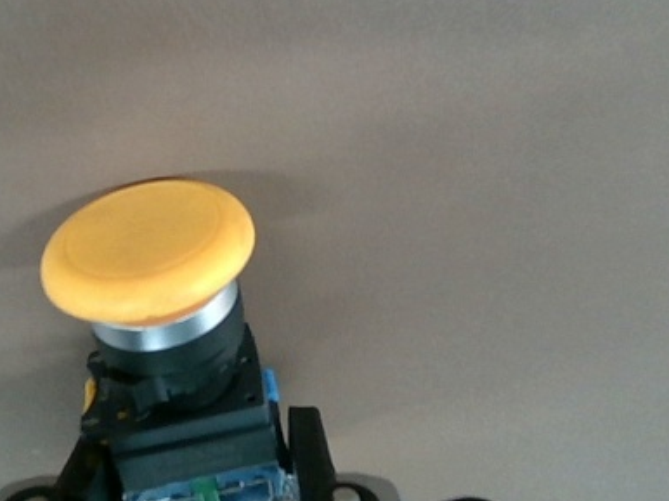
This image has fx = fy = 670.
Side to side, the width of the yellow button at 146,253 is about 37 millimeters.
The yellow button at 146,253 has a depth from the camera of 118 millimeters.
